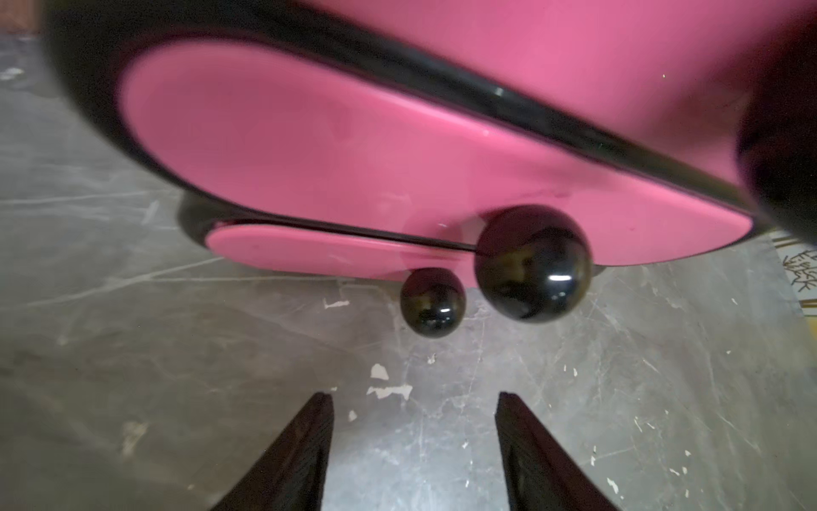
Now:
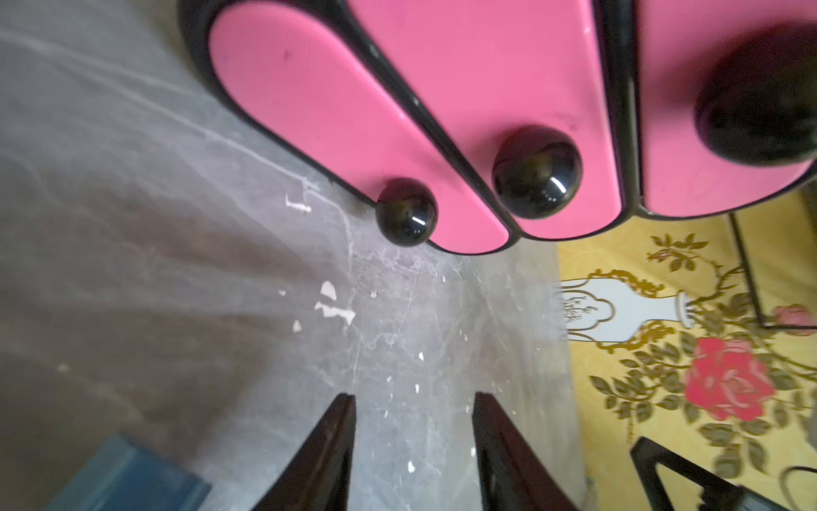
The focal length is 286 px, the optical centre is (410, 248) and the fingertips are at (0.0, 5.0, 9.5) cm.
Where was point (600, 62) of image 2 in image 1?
[536, 142]
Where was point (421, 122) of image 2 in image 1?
[398, 239]
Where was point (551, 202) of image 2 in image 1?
[556, 299]
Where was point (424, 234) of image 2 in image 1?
[450, 319]
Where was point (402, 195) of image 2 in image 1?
[419, 290]
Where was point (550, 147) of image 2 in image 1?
[526, 239]
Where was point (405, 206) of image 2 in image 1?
[423, 301]
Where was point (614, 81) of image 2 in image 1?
[580, 146]
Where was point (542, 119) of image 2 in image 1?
[514, 199]
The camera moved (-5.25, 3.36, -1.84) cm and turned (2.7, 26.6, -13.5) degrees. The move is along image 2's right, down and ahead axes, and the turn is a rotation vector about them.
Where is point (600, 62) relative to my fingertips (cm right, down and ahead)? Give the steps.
Match in image 1: (536, 142)
Lens distortion: small
Without the rotation = (536, 142) rotated by (-2.7, -26.6, 13.5) degrees = (413, 181)
Shift in x = 413 − 600 = -187 px
Pixels from centre = 413 − 410 = 3 px
Depth = (focal length × move right − pixels from centre × move ahead) / shift = (286 × (-5.25) − 3 × (-1.84)) / (-187) = (-1501.5 − (-5.52)) / (-187) = -1495.98 / (-187) = 8.0 cm
Right of the camera ≈ 5.3 cm
Down from the camera ≈ -4.9 cm
From the fingertips = (right, down, depth) − fingertips = (5.3, -4.9, 8.0) − (0.0, 5.0, 9.5) = (5.3, -9.9, -1.5) cm
Between the fingers? no
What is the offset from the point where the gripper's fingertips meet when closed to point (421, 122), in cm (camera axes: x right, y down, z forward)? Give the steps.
Match in image 1: (398, 239)
Lens distortion: small
Without the rotation = (398, 239) rotated by (-2.7, -26.6, 13.5) degrees = (254, 232)
Shift in x = 254 − 421 = -167 px
Pixels from centre = 254 − 410 = -156 px
Depth = (focal length × move right − pixels from centre × move ahead) / shift = (286 × (-5.25) − (-156) × (-1.84)) / (-167) = (-1501.5 − 287.04) / (-167) = -1788.54 / (-167) = 10.7 cm
Right of the camera ≈ 0.4 cm
Down from the camera ≈ -4.4 cm
From the fingertips = (right, down, depth) − fingertips = (0.4, -4.4, 10.7) − (0.0, 5.0, 9.5) = (0.4, -9.4, 1.2) cm
Between the fingers? no
